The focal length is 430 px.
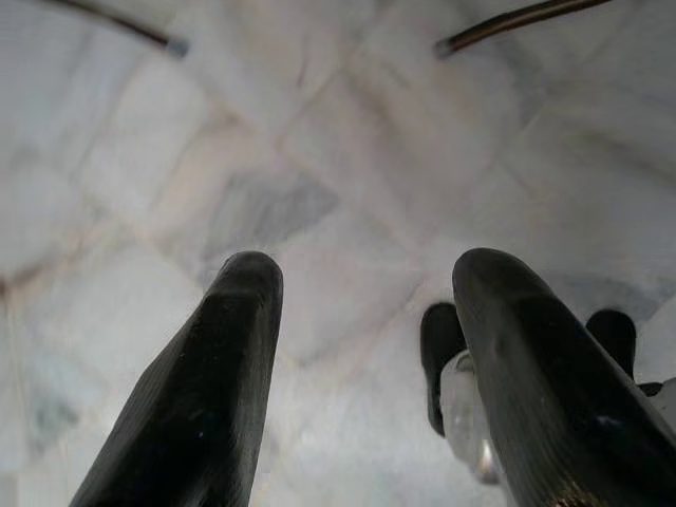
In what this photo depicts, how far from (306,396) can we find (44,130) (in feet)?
2.190

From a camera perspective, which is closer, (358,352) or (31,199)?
(358,352)

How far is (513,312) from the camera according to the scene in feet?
0.240

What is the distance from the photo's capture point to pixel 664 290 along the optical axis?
2.006ft

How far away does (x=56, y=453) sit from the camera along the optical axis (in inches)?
28.00

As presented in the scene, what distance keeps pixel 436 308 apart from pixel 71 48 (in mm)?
808

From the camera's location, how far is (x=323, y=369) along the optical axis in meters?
0.657

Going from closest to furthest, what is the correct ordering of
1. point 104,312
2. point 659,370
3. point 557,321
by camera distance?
point 557,321 < point 659,370 < point 104,312

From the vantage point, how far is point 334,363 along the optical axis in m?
0.656

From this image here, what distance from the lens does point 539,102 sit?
2.112 ft

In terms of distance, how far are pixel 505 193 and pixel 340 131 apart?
268 millimetres

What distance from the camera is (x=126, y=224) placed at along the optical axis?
2.328 ft

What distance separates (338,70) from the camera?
675 mm

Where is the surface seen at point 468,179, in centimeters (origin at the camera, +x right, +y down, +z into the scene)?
(19.9, -11.0, 64.5)

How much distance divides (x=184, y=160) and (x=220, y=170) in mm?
65

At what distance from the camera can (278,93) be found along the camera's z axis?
26.95 inches

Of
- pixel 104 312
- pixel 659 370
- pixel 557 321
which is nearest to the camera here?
pixel 557 321

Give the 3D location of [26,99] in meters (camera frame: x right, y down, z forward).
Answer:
(-0.577, -0.284, 0.803)

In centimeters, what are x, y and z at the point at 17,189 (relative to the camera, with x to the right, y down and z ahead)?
(-56.6, -11.1, 76.2)

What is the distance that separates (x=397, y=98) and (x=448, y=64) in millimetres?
93

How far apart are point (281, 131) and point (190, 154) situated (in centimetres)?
15.5

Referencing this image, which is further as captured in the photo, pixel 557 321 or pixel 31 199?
pixel 31 199

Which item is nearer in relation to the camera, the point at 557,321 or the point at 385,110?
the point at 557,321
